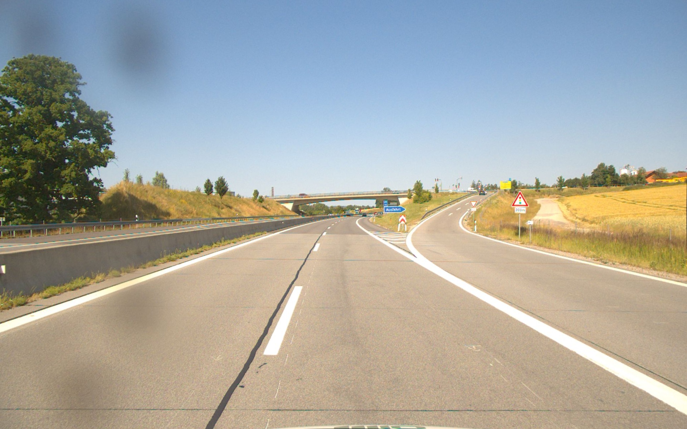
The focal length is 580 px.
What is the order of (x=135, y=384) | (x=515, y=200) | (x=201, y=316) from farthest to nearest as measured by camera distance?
(x=515, y=200) > (x=201, y=316) > (x=135, y=384)

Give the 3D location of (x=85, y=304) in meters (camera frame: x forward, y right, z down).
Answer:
(9.46, -4.32, 1.46)

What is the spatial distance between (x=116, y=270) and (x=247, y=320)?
6697mm

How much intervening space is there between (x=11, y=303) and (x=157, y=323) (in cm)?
296

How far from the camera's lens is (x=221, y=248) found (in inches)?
955

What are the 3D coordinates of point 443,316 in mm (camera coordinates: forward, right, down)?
(8758, 1426, 1522)

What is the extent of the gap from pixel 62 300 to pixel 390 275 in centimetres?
753

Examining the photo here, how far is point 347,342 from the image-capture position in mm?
6904

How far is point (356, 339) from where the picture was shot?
7049 millimetres

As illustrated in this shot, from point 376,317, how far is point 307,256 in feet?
39.7

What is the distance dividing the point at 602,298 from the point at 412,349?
230 inches

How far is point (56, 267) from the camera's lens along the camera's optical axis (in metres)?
11.5

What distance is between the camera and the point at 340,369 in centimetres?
581

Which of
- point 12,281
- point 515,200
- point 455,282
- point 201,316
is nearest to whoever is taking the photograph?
point 201,316

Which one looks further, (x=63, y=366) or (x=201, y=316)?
(x=201, y=316)

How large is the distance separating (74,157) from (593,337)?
67.2 m

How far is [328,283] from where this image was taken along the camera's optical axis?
12657 mm

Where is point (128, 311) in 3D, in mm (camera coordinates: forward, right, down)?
(8865, -3392, 1468)

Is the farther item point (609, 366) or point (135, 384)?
point (609, 366)

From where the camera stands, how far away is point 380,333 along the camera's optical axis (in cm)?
757

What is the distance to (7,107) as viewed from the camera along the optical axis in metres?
59.3

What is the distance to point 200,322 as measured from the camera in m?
8.05

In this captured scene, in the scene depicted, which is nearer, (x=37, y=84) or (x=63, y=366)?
(x=63, y=366)
